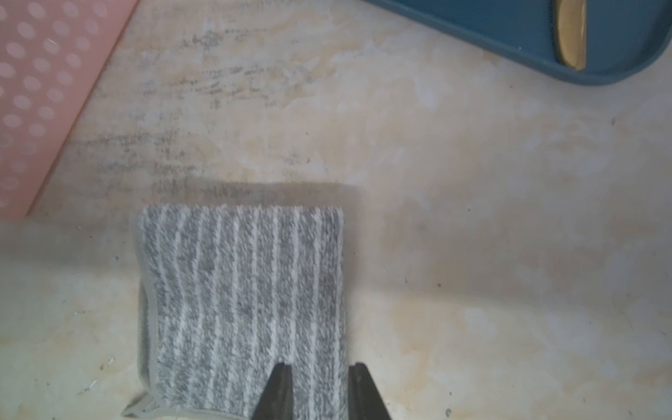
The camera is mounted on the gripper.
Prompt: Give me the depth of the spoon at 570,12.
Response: 6.8 inches.

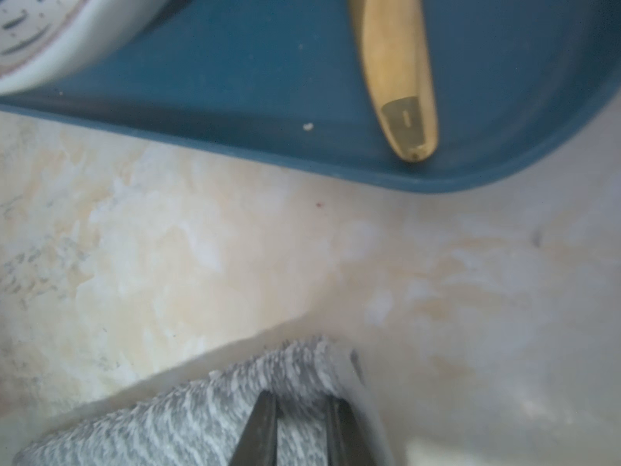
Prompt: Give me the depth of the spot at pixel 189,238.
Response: 4.3 inches.

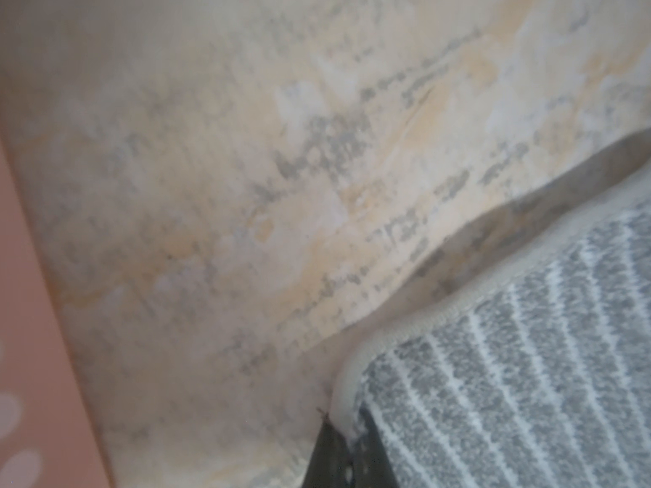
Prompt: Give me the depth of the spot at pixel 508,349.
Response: 3.3 inches.

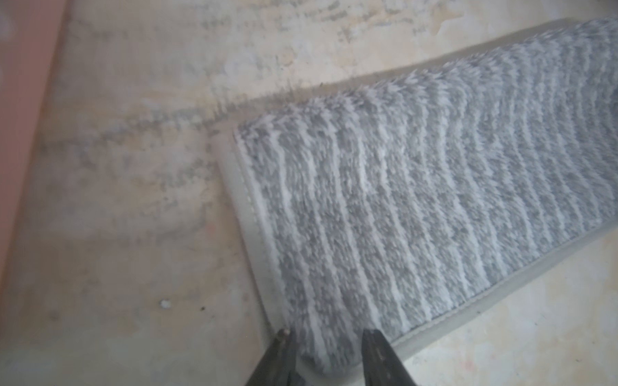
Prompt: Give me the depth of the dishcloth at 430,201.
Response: 4.4 inches.

